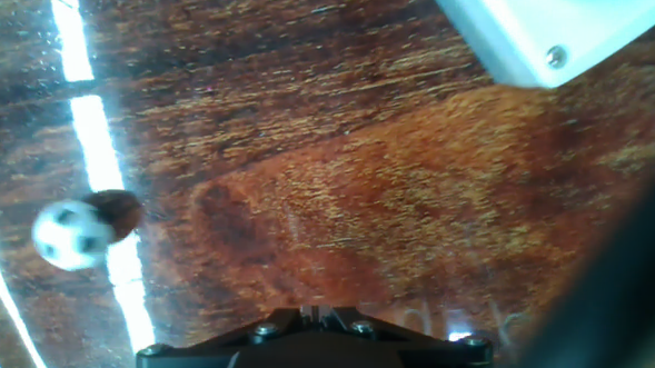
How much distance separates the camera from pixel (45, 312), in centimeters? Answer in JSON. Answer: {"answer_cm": 29.9}
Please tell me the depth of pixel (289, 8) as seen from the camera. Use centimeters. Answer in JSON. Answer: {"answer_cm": 25.1}
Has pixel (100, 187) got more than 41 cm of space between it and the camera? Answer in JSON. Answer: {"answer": false}
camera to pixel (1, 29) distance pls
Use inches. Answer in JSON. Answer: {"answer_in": 10.5}
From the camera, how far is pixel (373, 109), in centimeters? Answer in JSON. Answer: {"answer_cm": 25.8}
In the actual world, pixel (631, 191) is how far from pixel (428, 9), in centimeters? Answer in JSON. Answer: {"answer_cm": 13.7}
